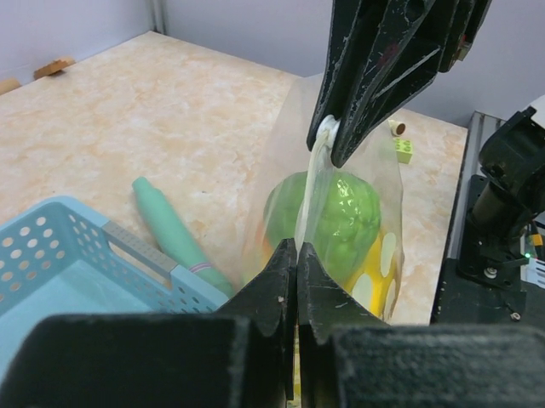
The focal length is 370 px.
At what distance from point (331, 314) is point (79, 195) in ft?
1.51

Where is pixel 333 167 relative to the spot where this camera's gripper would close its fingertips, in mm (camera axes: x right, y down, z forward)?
(24, -39, 51)

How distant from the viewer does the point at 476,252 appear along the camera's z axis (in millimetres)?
421

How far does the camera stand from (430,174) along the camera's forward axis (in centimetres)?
53.9

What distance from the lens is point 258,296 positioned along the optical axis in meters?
0.09

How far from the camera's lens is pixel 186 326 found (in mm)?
34

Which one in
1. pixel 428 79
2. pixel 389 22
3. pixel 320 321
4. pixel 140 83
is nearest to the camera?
pixel 320 321

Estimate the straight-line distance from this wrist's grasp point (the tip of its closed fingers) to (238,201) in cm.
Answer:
32.9

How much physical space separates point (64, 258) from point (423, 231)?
0.41 metres

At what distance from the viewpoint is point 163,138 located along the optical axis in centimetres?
55.7

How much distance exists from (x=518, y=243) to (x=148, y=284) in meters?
0.42

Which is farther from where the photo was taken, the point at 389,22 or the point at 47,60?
the point at 47,60

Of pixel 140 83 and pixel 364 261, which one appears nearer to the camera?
pixel 364 261

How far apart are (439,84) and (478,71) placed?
0.07 metres

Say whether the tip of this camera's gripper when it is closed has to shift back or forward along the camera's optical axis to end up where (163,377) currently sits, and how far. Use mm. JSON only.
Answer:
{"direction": "back", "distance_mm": 118}

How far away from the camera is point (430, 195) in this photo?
506 millimetres

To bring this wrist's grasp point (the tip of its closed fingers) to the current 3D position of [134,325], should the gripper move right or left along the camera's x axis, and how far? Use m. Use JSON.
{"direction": "left", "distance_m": 0.022}

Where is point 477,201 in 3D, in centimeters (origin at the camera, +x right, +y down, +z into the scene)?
(25.8, -0.3, 44.7)

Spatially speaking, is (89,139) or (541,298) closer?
(541,298)

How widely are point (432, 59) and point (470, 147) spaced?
47.5 cm

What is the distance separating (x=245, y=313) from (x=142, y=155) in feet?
1.61

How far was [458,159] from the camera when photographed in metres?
0.57

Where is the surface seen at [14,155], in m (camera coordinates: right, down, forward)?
(-0.344, -0.065, 0.510)

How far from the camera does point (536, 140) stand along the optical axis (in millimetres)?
354

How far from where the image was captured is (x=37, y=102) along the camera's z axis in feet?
1.98

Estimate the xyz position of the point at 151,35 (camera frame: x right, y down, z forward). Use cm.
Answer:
(-26.6, -37.1, 82.2)

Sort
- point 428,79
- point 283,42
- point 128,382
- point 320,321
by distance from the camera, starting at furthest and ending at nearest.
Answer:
point 283,42 > point 428,79 > point 320,321 > point 128,382
